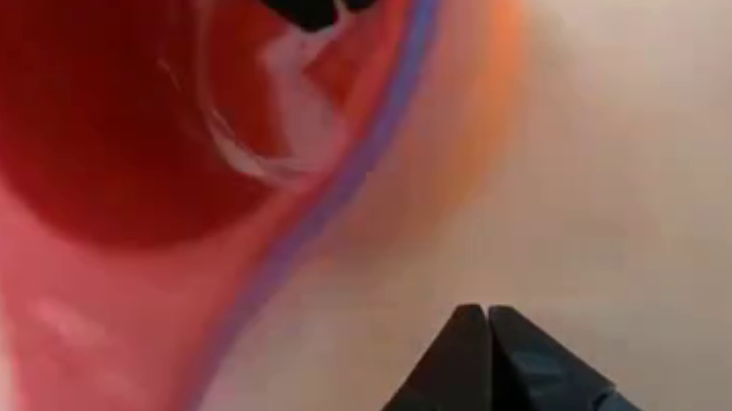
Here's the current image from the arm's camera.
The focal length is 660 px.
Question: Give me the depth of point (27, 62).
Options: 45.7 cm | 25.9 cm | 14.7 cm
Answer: 14.7 cm

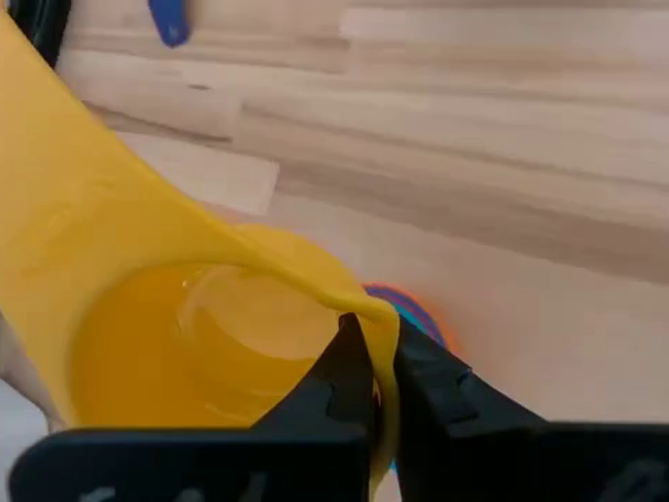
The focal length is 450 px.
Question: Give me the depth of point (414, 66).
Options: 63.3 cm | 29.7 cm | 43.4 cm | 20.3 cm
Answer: 29.7 cm

